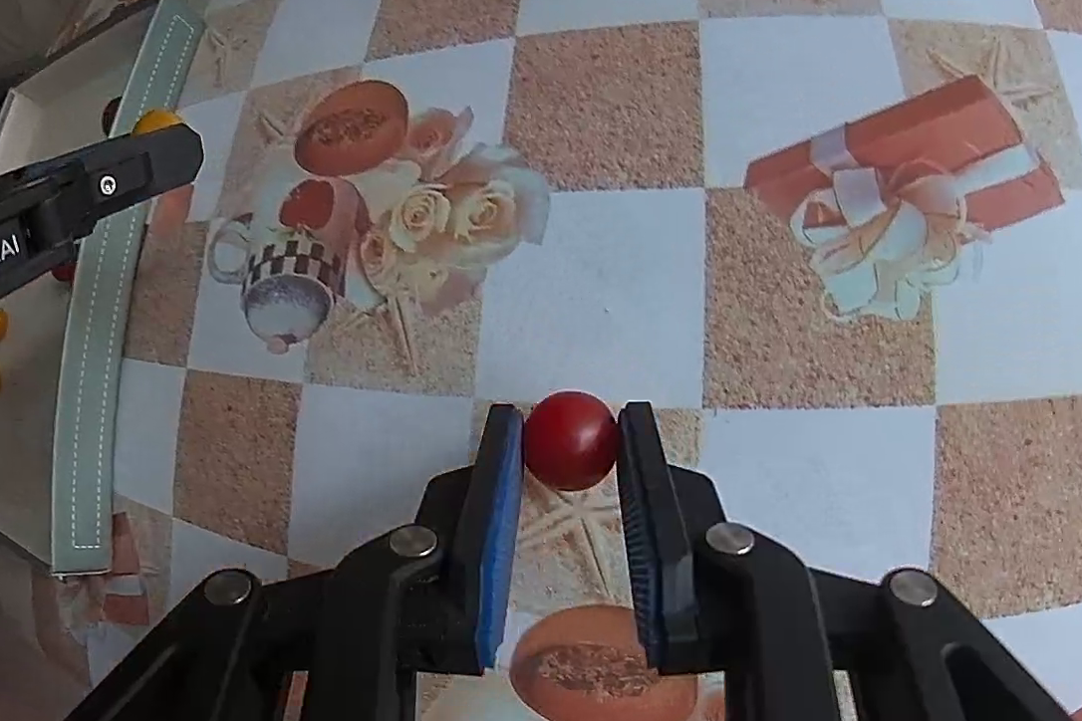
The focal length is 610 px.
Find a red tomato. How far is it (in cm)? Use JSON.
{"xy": [572, 440], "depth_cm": 12.1}
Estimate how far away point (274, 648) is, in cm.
6.1
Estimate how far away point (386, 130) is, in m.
0.216
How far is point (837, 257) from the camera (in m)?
0.161
